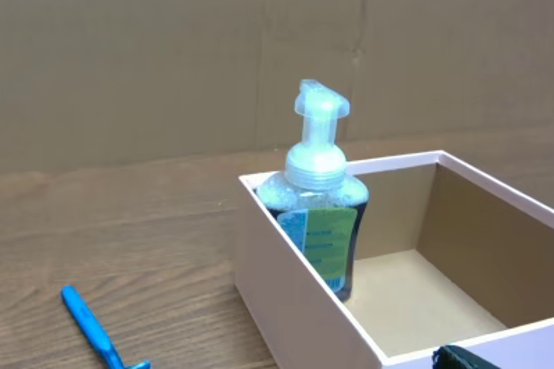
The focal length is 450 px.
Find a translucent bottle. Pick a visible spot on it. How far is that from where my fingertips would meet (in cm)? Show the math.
Where the fingertips would meet: pixel (207, 360), depth ≈ 9.5 cm
Translucent bottle: pixel (313, 197), depth ≈ 31.1 cm
Forward = object depth - fingertip depth = 31.1 - 9.5 = 21.6 cm
Right of the fingertips ≈ 7.1 cm
Down from the fingertips ≈ -3.6 cm
Distance = √(forward² + right² + down²) = √(21.6² + 7.1² + (-3.6)²) = 23.0 cm
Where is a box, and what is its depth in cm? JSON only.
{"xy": [486, 276], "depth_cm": 36.2}
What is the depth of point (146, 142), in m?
0.614
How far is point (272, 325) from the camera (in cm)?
31.7
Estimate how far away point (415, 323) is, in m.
0.347
